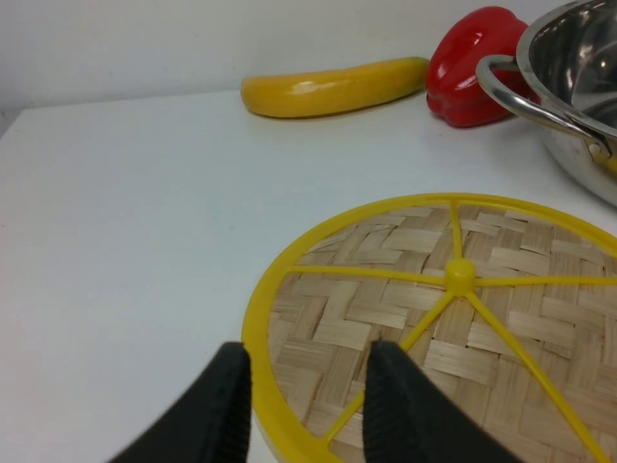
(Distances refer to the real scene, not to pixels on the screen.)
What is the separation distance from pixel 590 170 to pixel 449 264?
0.118 meters

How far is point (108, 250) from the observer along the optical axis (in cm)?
42.1

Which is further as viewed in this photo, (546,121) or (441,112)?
(441,112)

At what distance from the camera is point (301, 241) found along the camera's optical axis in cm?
40.1

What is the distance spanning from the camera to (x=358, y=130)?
53.0 centimetres

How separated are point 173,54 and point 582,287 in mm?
455

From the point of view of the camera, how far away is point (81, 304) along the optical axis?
376 millimetres

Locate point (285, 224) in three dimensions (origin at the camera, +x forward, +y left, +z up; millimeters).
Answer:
(426, 17, 5)

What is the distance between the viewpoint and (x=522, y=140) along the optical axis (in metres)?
0.491

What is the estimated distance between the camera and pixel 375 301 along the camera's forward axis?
1.099 feet

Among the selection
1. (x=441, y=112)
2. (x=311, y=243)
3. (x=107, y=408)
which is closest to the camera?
(x=107, y=408)

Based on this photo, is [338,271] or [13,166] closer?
[338,271]

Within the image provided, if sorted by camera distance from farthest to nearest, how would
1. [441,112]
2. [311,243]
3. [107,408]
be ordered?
[441,112]
[311,243]
[107,408]

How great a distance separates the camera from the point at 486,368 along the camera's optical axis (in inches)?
11.40

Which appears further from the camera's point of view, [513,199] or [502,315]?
[513,199]

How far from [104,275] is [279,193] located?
14.6cm

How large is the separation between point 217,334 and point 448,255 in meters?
0.148

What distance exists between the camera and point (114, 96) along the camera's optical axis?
2.091ft

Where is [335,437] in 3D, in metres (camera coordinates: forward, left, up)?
(0.268, -0.012, -0.095)

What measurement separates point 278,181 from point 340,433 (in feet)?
0.816

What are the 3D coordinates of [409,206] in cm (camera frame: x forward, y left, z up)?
(41.9, -7.3, 1.8)

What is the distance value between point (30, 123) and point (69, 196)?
0.569 feet

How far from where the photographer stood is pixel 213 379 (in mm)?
96
